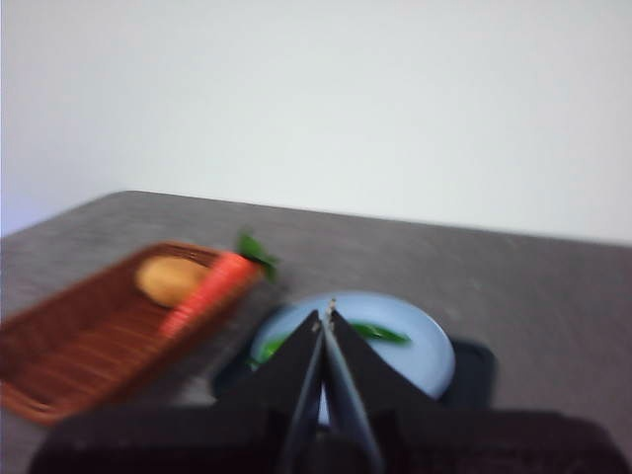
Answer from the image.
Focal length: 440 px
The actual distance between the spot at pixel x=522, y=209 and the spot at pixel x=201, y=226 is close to 56.4 centimeters.
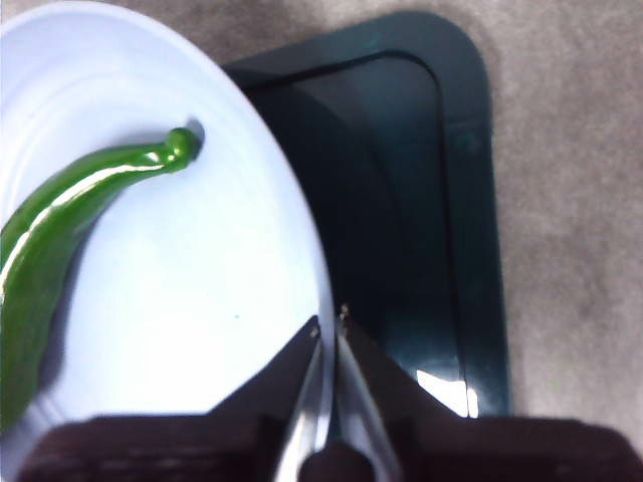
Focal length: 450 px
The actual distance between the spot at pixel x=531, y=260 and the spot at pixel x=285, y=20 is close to 10.9 centimeters.
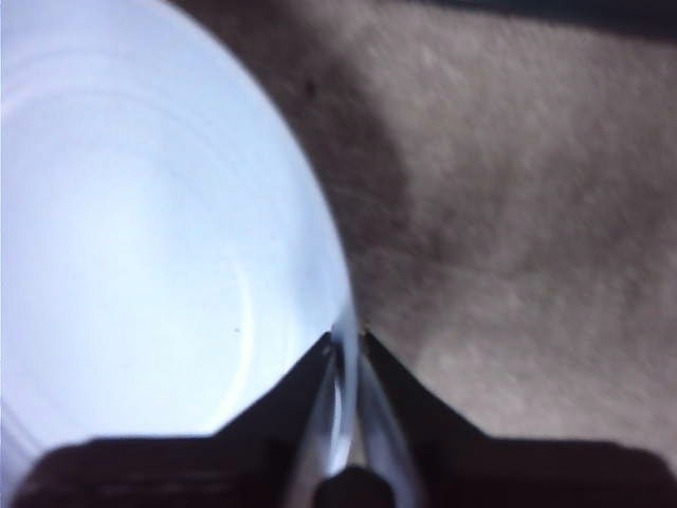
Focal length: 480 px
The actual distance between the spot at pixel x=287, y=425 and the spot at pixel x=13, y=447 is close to 16.5 centimeters.
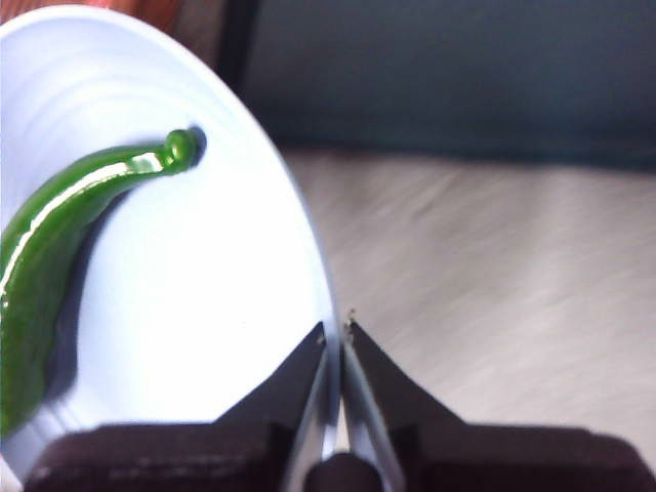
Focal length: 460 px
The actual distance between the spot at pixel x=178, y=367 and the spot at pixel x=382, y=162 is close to 14.4 centimeters.
